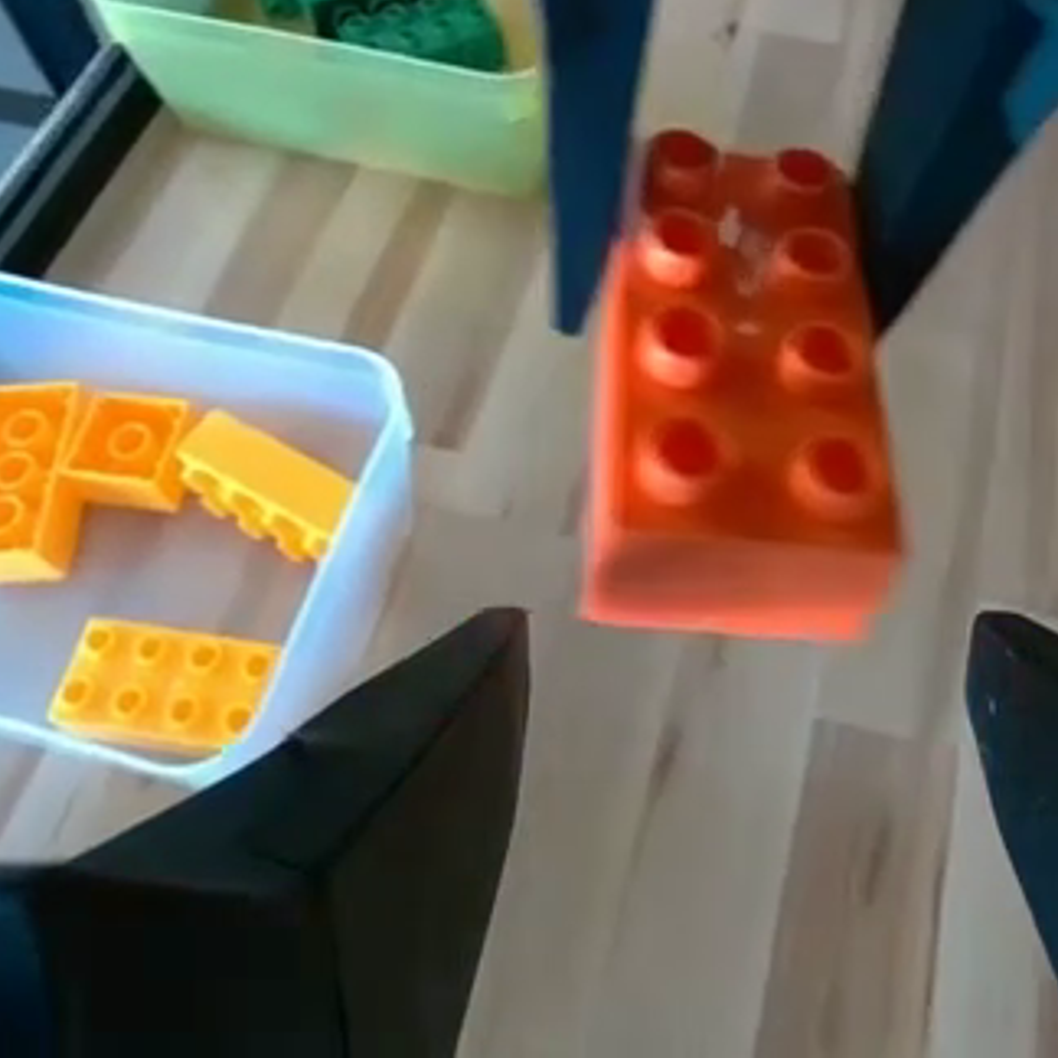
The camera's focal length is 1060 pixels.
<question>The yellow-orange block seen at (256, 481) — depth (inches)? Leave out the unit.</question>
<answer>12.7</answer>
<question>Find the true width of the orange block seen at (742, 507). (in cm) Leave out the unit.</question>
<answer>3.1</answer>
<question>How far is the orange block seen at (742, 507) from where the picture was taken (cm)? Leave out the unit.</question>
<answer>10.8</answer>
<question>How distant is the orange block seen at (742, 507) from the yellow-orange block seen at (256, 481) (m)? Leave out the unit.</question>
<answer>0.254</answer>
